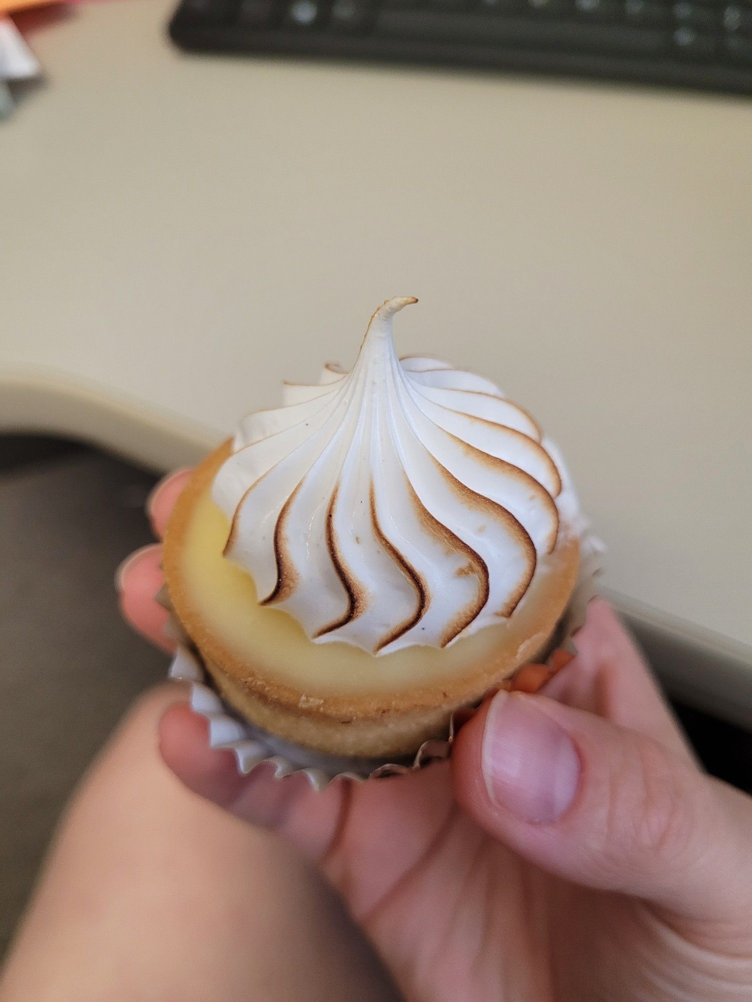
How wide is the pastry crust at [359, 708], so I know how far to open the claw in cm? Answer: 4.0
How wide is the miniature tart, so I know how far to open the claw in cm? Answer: 4.7
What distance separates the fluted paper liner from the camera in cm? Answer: 12.3
